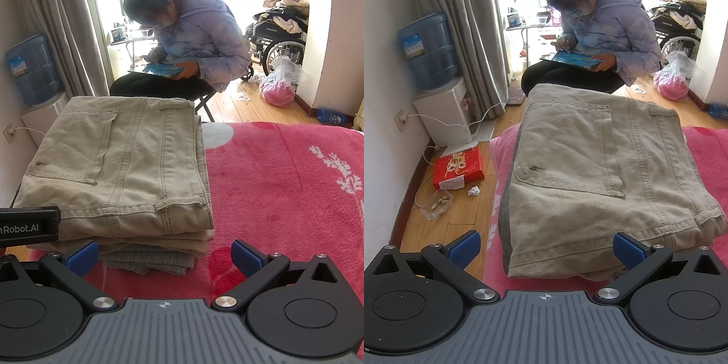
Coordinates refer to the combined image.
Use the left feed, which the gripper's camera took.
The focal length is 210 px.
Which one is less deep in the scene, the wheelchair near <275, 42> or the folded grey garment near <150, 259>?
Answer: the folded grey garment
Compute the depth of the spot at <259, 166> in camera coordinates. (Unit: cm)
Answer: 31.2 cm
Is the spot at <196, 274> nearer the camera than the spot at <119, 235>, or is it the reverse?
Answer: the spot at <119, 235>
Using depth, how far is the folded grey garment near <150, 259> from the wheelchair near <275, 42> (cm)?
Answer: 181.3 cm
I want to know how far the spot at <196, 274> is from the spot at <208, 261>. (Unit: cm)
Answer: 2.1 cm
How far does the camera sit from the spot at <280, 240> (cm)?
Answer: 23.5 cm
